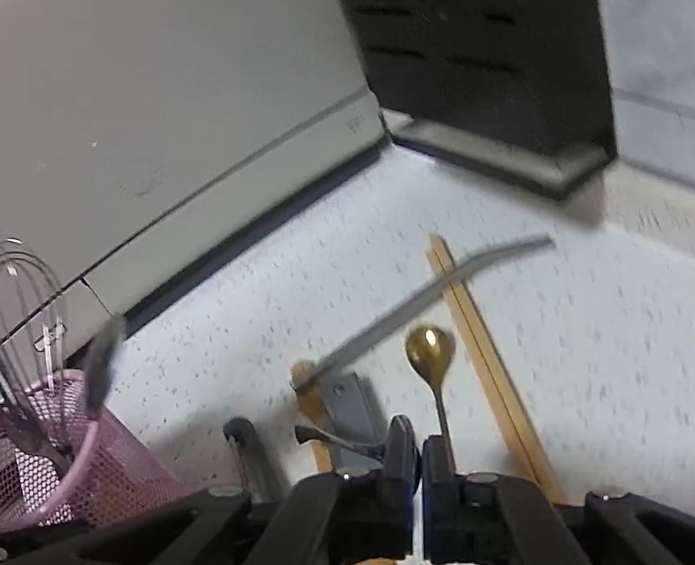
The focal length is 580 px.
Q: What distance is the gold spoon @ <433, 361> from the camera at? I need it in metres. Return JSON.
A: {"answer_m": 0.309}
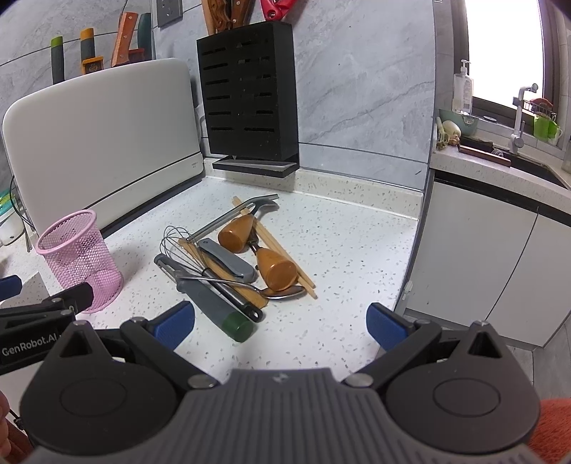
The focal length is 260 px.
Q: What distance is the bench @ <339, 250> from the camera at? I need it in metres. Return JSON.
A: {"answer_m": 0.334}
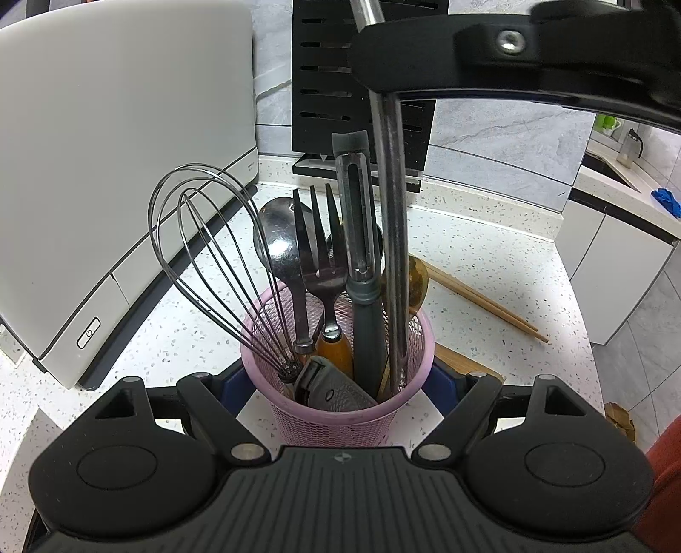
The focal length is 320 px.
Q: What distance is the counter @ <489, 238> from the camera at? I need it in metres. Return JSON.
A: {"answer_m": 0.319}
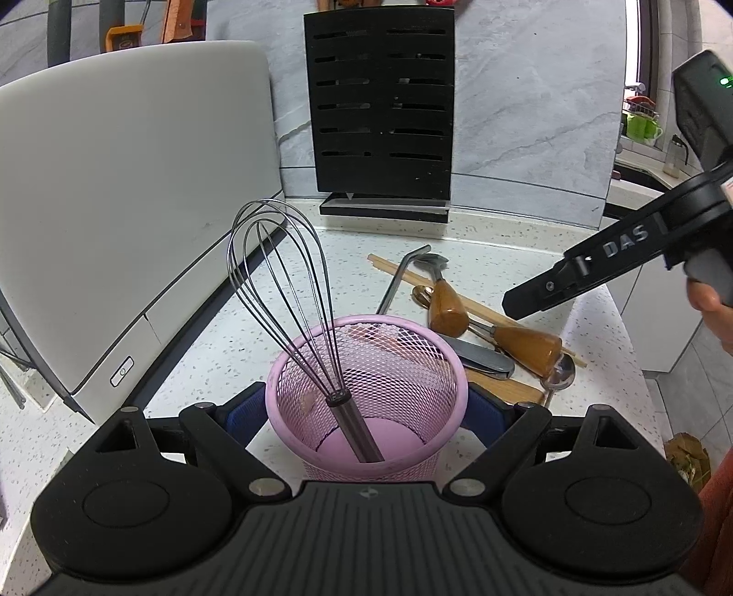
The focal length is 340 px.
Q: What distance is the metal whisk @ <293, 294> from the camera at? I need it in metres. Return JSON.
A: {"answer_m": 0.358}
